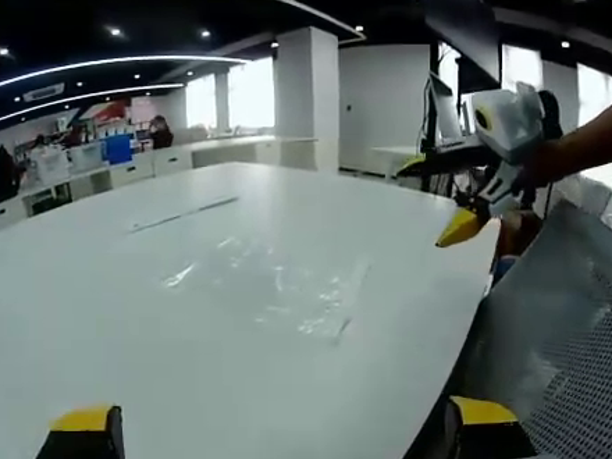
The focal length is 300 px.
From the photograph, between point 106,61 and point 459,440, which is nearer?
point 459,440

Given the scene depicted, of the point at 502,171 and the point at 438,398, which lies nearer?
the point at 438,398

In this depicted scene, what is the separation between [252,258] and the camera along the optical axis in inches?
16.92

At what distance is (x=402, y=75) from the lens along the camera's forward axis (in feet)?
13.236

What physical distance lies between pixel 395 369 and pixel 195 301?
23.3 cm

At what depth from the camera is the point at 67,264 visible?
1.304 feet

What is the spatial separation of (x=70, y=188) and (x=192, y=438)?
12.251 feet

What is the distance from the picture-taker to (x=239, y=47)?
4.584 metres

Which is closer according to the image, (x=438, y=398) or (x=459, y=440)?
(x=459, y=440)

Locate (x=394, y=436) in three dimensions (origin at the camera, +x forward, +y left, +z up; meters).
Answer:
(0.165, -0.067, -0.143)

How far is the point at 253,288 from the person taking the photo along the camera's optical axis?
34.9 cm

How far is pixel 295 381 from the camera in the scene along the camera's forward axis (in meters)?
0.216

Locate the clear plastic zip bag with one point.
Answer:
[281,285]

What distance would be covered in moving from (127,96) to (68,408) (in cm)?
711.2

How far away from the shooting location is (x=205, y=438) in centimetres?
15.8

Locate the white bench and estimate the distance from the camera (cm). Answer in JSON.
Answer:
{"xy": [36, 338], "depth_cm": 22.0}

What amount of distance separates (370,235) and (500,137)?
0.306 meters

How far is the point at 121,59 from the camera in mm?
3956

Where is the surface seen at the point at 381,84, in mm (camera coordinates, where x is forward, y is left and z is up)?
(4280, -1253, 2387)
